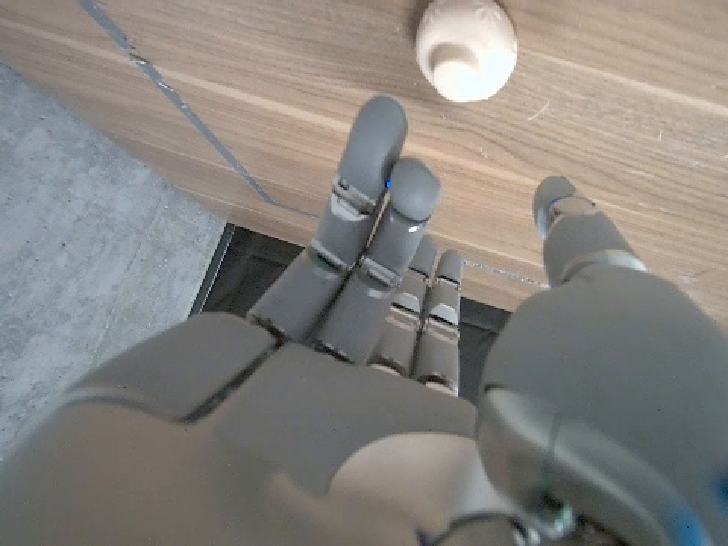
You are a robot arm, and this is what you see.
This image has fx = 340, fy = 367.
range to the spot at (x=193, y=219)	77.8 cm
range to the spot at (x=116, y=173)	59.4 cm
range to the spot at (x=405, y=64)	20.4 cm
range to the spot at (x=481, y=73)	15.9 cm
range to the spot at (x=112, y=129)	51.0 cm
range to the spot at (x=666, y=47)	13.3 cm
